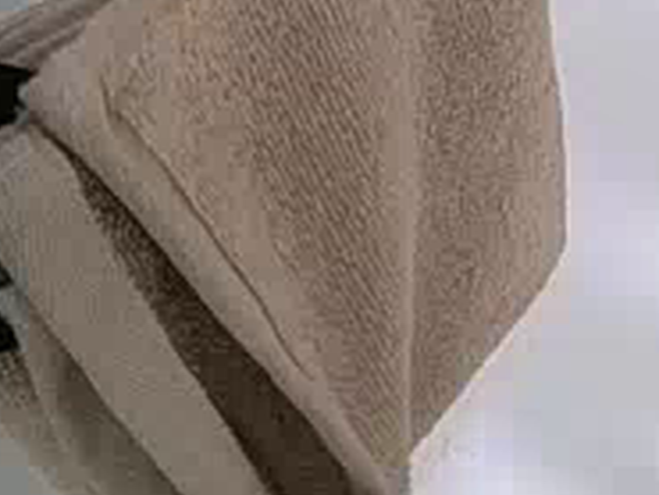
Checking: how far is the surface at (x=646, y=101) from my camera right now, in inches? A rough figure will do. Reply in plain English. In this image, the depth of the surface at (x=646, y=101) is roughly 16 in.
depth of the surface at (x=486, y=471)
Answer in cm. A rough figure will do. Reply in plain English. The distance from the camera to the surface at (x=486, y=471) is 41 cm.
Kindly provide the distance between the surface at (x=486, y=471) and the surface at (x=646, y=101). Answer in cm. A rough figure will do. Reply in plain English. Taking depth into account, the surface at (x=486, y=471) and the surface at (x=646, y=101) are 22 cm apart.
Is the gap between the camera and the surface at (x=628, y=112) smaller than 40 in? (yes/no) yes
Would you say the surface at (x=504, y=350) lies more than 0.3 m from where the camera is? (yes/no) yes
